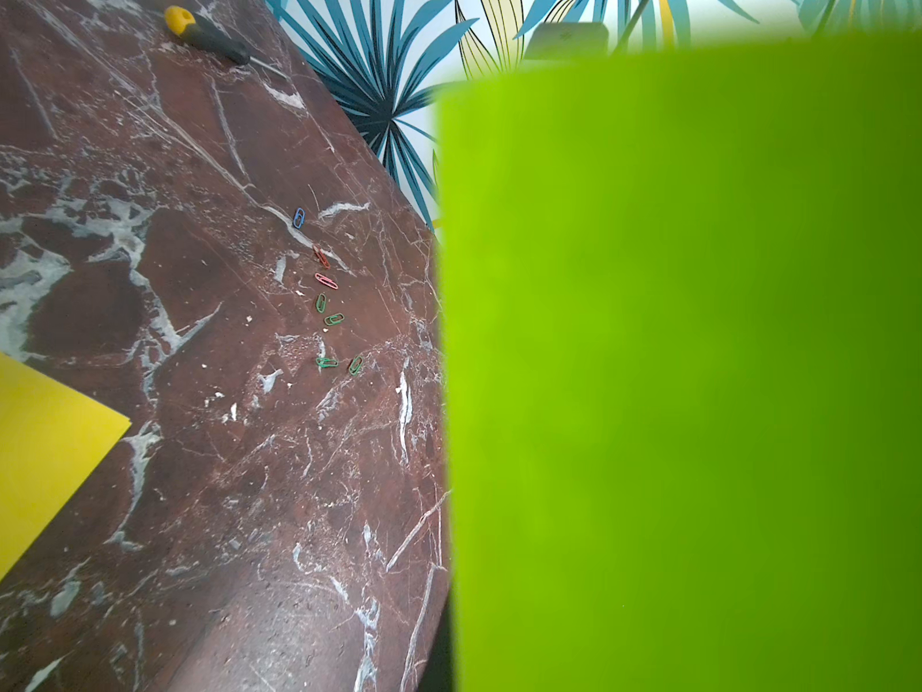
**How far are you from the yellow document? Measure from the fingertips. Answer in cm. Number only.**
24.0

